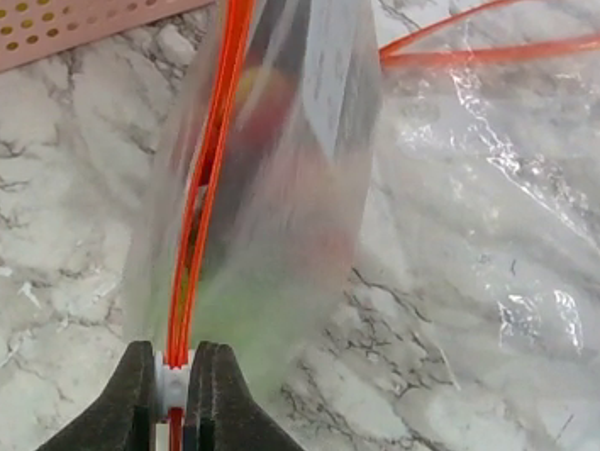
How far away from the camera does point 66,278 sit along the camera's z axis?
40.2 centimetres

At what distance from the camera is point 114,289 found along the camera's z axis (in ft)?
1.320

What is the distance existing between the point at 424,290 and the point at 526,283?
0.065m

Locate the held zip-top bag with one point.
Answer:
[317,99]

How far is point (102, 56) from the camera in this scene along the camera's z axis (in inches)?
19.09

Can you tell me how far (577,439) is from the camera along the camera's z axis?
1.288ft

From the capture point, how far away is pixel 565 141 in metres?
0.492

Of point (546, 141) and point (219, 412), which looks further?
point (546, 141)

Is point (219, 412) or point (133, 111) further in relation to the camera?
point (133, 111)

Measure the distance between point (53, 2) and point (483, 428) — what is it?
38.1 centimetres

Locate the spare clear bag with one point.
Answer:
(565, 183)

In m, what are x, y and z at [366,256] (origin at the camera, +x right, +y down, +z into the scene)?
(0.041, 0.020, 0.433)

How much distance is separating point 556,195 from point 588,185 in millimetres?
25

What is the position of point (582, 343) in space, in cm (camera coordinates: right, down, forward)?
(16.8, 7.2, 42.1)

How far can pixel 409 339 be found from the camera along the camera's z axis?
40.9cm

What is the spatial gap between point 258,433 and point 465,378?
1.098 feet

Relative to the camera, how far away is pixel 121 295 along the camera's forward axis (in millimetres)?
401

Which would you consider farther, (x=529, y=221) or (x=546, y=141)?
(x=546, y=141)

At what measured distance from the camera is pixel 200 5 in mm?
515
